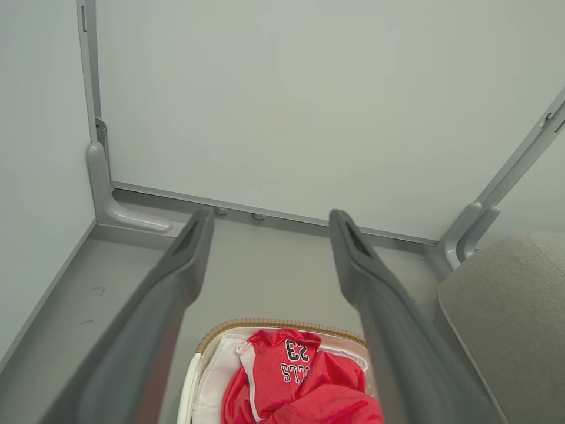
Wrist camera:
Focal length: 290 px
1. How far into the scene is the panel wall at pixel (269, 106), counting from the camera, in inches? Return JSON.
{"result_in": 23.3}
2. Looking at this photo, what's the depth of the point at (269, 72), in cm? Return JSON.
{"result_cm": 54.9}
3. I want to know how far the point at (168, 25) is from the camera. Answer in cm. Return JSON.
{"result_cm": 48.0}
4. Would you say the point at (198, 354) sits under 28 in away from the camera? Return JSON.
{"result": true}
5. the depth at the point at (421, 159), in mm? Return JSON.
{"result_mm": 708}
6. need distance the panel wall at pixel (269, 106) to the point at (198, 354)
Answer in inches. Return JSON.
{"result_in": 18.6}
